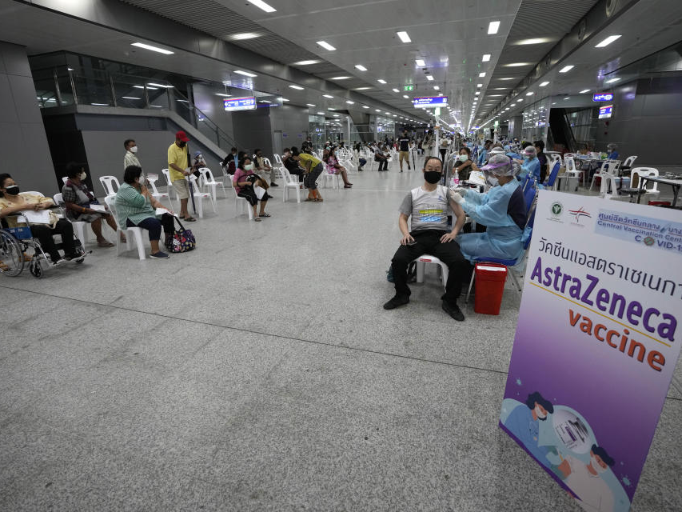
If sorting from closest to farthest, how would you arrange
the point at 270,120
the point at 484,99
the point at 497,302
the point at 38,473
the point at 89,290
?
the point at 38,473 < the point at 497,302 < the point at 89,290 < the point at 270,120 < the point at 484,99

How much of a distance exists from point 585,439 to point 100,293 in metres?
4.37

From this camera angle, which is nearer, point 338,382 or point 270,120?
point 338,382

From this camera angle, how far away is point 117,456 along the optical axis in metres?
1.84

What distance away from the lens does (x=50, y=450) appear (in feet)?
6.18

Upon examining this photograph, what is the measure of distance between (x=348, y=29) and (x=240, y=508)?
33.2 ft

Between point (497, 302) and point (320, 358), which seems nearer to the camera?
point (320, 358)

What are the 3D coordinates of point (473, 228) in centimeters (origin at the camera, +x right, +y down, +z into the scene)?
(152, -32, 422)

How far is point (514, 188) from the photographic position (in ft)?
10.5

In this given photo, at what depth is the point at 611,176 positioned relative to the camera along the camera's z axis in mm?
8063

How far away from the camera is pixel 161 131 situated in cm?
1251

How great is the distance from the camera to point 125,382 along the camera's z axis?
2426 mm

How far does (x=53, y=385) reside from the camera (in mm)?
2394

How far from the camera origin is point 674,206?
6.96 meters

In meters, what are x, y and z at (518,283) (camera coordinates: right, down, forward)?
(1.90, 0.30, 3.96)

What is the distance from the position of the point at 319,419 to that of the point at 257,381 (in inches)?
22.4

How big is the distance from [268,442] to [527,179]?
147 inches

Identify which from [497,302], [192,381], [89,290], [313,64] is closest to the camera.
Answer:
[192,381]

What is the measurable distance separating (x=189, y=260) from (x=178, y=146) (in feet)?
10.3

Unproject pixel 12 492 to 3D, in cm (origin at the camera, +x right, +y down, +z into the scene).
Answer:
(-155, 112, 165)

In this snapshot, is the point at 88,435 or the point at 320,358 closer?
the point at 88,435

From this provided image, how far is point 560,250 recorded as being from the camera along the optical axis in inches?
58.9

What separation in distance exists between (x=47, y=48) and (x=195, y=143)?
6074mm
